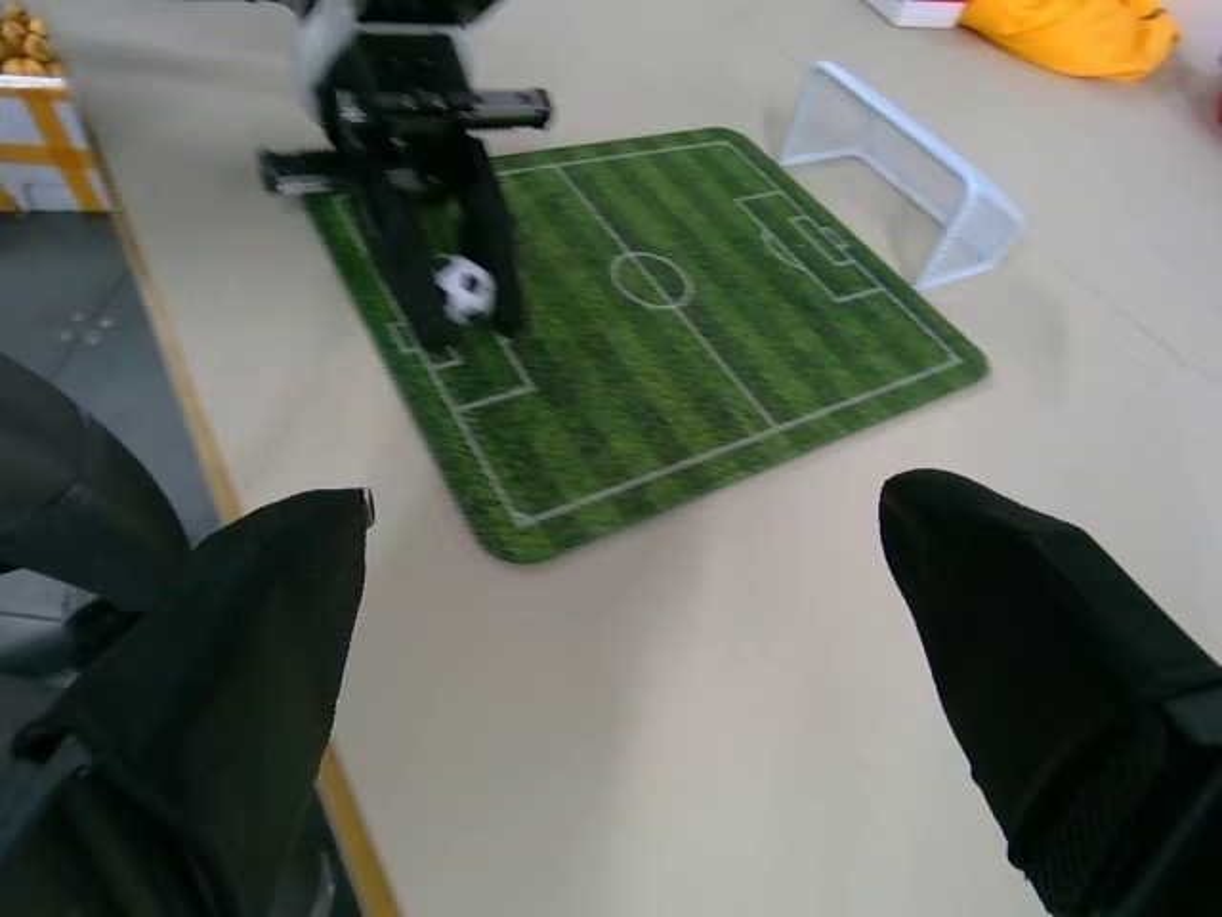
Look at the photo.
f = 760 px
From the image, the width of the soccer ball at <468, 287> is estimated at 1.9 centimetres.
